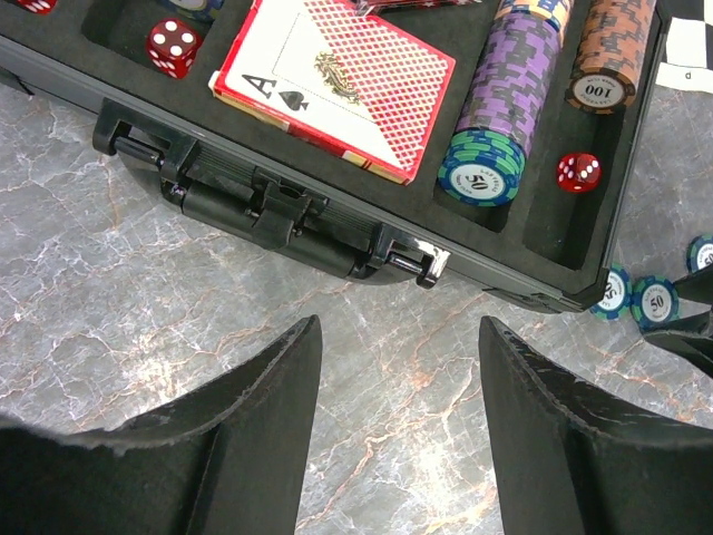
Do we move right or left to line up with the case at [377, 231]?
A) left B) right
Answer: A)
Would the hand remain short of the case at [377, 231] following a 4 inches forward move along its axis?
A) Yes B) No
Answer: B)
What's the z-distance of the red card deck at [328, 73] from the camera?
A) 8.1 inches B) 4.1 inches
Answer: A)
Robot, how far forward along the approach axis is the red die at [174, 41] from your fingertips?
A) 4.7 inches B) 2.6 inches C) 0.8 inches D) 1.4 inches
Answer: A)
